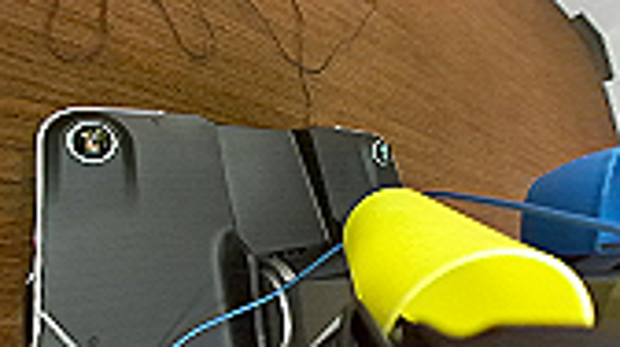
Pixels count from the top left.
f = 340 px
Q: how far is it the spot at <352, 171> to the yellow plastic bowl at <444, 252>
(in centimetres)
A: 54.9 cm
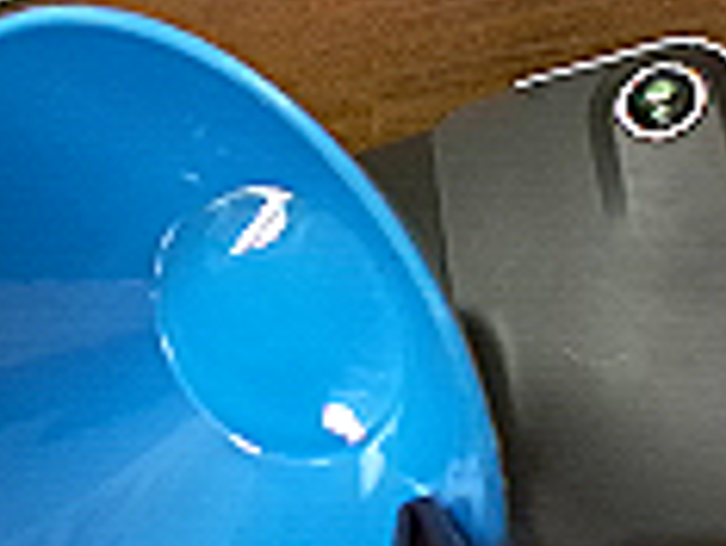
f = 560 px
Q: how far is it the spot at <21, 344> to the blue bowl at <183, 313>
(in centimetres)
A: 6.6 cm
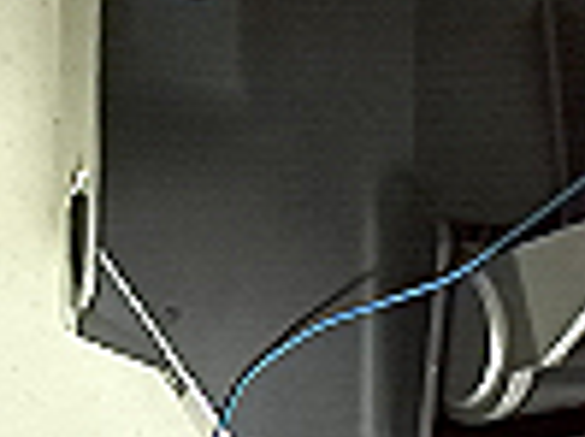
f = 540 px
Q: how far is it the spot at <522, 50> to the spot at <251, 14>
(in centimetres)
A: 28.1 cm
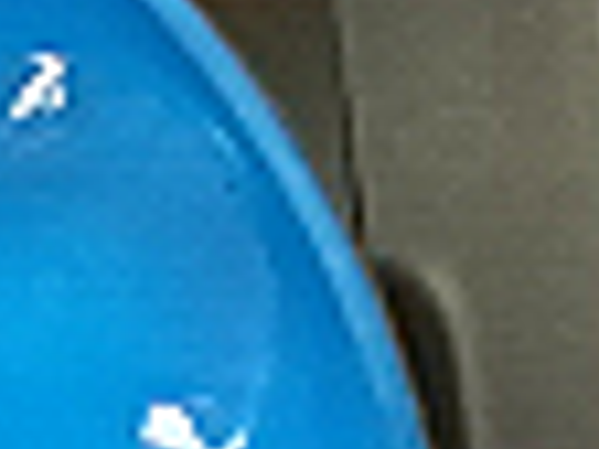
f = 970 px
Q: how far is it the spot at <16, 251> to the spot at <561, 272>
(in centimetres)
A: 30.2 cm
